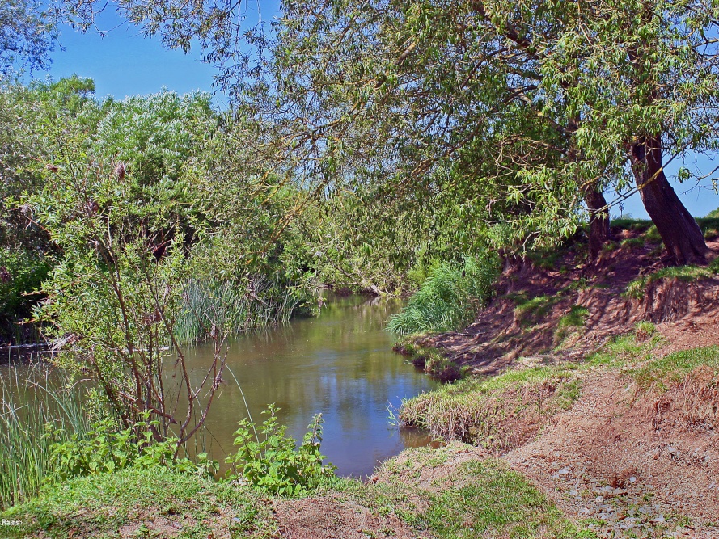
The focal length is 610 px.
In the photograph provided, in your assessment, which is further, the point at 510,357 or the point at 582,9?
the point at 510,357

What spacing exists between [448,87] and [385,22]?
5.31 feet

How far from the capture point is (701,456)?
17.6 feet

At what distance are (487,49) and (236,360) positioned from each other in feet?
29.3

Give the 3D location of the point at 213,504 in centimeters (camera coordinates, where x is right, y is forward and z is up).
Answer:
(-105, 442, -170)

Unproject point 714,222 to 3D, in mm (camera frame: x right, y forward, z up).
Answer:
(7200, 12560, 951)

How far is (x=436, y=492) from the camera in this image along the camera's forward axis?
526cm

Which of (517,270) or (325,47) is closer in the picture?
(325,47)

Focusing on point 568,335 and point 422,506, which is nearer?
point 422,506

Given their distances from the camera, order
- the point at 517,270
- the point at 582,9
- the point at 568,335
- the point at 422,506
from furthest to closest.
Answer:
the point at 517,270 > the point at 568,335 > the point at 582,9 > the point at 422,506

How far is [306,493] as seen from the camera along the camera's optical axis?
4.92 metres

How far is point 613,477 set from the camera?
5439 mm

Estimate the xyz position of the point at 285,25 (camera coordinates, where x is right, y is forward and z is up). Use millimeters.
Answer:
(-1136, 9471, 3768)

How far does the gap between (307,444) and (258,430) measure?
314 cm

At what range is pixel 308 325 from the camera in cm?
2112

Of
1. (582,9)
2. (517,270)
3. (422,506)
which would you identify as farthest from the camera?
(517,270)

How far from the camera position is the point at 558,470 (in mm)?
5684

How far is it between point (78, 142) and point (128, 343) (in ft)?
6.31

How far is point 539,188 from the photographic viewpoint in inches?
329

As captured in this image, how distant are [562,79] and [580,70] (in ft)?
1.09

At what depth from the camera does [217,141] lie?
9068 millimetres

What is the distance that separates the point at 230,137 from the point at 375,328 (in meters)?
10.9

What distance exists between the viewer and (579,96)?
753cm
